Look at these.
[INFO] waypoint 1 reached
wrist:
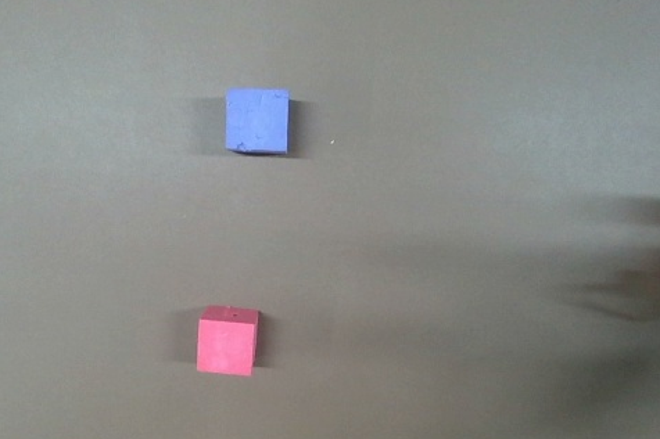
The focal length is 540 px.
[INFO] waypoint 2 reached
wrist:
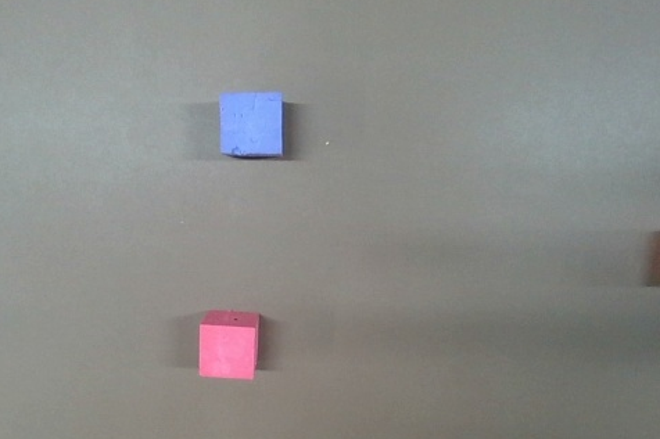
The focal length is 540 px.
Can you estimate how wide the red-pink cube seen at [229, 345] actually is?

Roughly 0.07 m.

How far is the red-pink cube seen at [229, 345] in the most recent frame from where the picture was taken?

Roughly 0.58 m.

